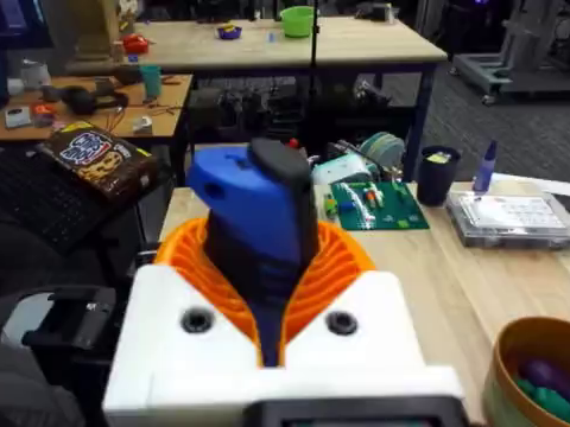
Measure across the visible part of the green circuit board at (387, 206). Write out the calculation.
True size ≈ 16.4 cm
Opposite edges: (337, 206), (418, 206)
Size in the image = 418 − 337 = 81 px
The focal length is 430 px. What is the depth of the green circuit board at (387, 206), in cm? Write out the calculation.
Depth = focal length × true size / size in the image = 430 × 16.4 / 81 = 87.1 cm
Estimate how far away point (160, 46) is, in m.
2.329
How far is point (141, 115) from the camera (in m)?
1.526
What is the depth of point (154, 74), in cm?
165.4
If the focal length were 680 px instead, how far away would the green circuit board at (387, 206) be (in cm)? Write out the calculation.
Depth = focal length × true size / size in the image = 680 × 16.4 / 81 = 137.7 cm
